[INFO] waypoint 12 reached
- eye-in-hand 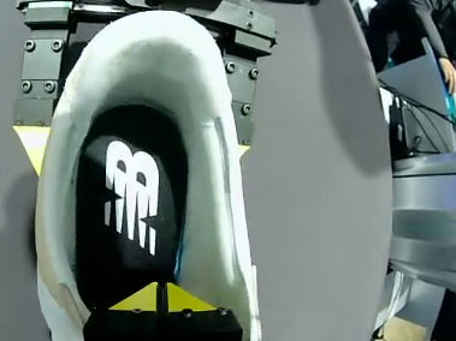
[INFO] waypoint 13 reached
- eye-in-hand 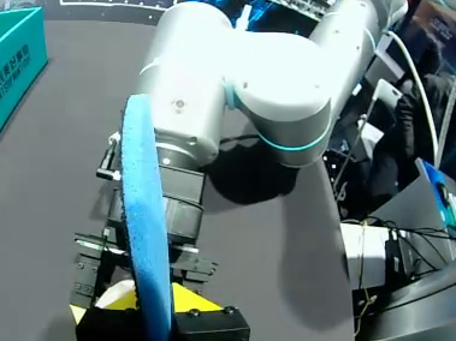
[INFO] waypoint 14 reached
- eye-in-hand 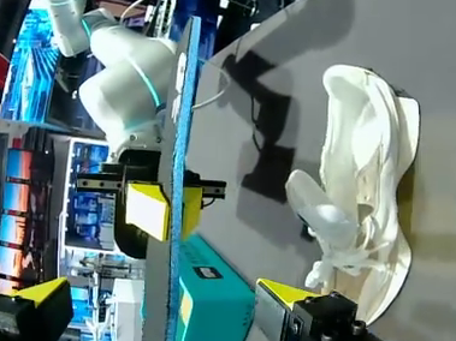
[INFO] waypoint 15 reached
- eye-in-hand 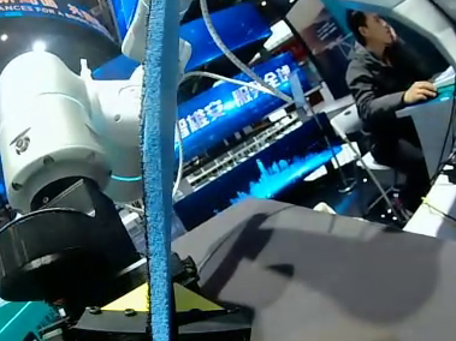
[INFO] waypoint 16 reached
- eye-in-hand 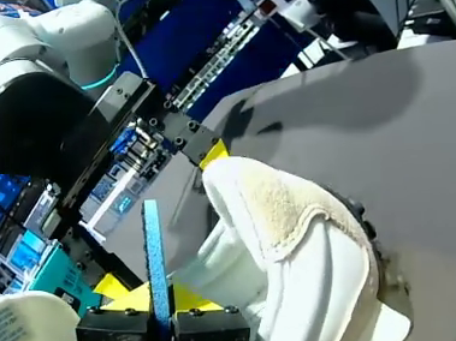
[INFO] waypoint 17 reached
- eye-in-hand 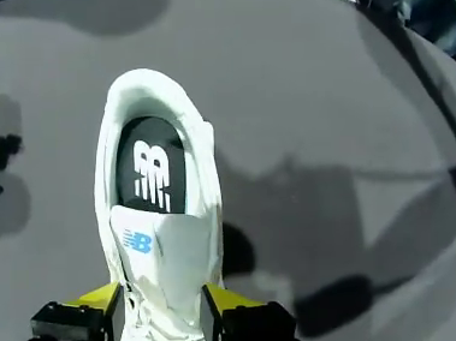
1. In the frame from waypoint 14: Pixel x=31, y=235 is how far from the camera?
~480.5 centimeters
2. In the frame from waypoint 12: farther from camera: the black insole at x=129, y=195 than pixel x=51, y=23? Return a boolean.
true
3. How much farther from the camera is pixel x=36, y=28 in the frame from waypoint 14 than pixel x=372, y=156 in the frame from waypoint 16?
136.9 centimeters
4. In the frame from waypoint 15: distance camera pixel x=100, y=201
~15.6 centimeters
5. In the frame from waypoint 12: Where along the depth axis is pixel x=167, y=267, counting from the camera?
~13.1 centimeters
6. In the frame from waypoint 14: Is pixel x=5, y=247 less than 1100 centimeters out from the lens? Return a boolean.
true
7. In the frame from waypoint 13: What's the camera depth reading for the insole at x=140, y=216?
~6.6 centimeters
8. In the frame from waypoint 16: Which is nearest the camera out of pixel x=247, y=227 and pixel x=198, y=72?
pixel x=247, y=227
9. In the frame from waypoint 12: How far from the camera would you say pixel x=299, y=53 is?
~24.5 centimeters
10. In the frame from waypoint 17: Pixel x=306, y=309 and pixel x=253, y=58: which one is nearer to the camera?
pixel x=306, y=309
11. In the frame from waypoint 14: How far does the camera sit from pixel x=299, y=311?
~7.1 centimeters
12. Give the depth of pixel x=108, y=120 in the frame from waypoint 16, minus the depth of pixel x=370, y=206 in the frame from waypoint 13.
-111.4 centimeters
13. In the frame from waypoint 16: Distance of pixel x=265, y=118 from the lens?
~44.6 centimeters
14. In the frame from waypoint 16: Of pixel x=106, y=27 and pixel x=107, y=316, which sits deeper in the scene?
pixel x=106, y=27
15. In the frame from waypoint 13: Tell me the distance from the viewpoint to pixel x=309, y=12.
~181.5 centimeters
